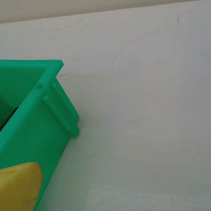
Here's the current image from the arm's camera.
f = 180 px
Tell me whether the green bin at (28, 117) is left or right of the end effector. left
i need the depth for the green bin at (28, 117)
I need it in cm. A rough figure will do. 13
